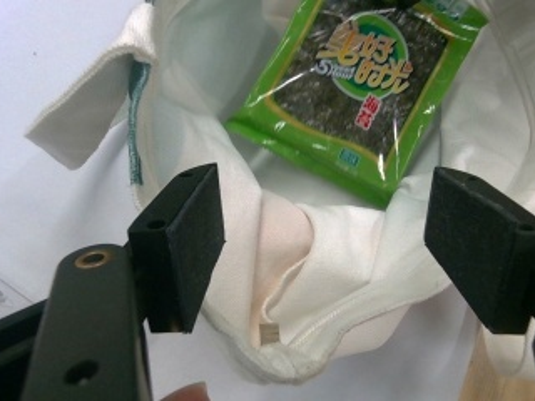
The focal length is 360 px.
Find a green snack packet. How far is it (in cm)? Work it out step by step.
Pixel: (338, 109)
Endpoints: (286, 32), (433, 111)
Size in pixels = √((433 - 286)² + (111 - 32)²) = 167 px
True size ≈ 10.6 cm
Distance from the camera = focal length × true size / size in pixels = 360 × 10.6 / 167 = 22.9 cm
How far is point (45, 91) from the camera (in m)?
0.262
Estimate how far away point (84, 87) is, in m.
0.119
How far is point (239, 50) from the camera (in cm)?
24.7
